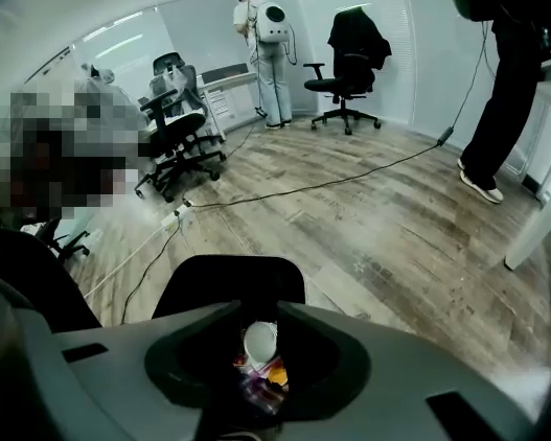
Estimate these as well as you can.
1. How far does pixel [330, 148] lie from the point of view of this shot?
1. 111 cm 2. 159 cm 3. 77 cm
1.
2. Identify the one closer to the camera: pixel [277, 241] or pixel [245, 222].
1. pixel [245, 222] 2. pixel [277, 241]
2.
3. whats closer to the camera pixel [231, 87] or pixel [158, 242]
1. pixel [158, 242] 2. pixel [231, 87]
1.
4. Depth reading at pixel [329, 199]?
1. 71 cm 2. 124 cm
1.
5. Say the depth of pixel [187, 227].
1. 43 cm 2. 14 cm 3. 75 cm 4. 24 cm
3.
